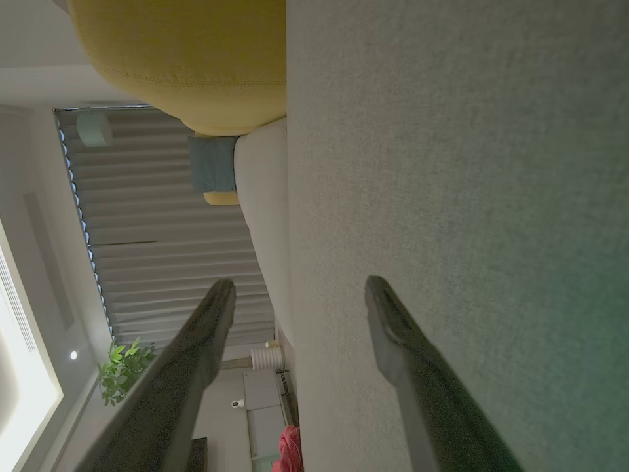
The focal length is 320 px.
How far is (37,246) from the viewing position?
306.5 centimetres

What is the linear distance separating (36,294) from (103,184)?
4.342 feet

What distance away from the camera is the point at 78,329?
3.594 metres

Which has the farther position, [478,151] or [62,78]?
[62,78]

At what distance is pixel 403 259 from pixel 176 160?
3.854 metres

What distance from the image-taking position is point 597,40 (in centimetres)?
7.9

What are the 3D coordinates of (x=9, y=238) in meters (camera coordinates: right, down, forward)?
(-2.754, 0.011, 2.699)

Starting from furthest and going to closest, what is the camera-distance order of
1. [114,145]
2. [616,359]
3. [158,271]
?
1. [158,271]
2. [114,145]
3. [616,359]

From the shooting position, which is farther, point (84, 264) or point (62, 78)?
point (84, 264)

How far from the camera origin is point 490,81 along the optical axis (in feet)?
0.345

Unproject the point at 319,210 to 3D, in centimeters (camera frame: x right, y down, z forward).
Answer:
(0.4, -2.0, 26.2)

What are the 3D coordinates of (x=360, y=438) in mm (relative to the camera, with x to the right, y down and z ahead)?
(33, 145, 221)

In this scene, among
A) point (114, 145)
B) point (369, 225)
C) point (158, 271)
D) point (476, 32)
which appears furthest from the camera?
point (158, 271)

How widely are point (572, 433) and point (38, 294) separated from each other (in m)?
4.085

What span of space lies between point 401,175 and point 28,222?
4031mm

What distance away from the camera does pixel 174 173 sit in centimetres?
359.8

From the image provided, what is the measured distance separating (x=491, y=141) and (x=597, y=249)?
44 millimetres

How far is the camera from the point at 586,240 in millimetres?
85

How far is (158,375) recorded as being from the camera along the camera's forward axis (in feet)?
0.222

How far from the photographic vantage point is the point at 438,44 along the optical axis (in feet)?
0.407

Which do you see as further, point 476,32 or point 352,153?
point 352,153

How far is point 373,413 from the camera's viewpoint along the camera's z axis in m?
0.199

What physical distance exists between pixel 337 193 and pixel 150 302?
14.023 feet
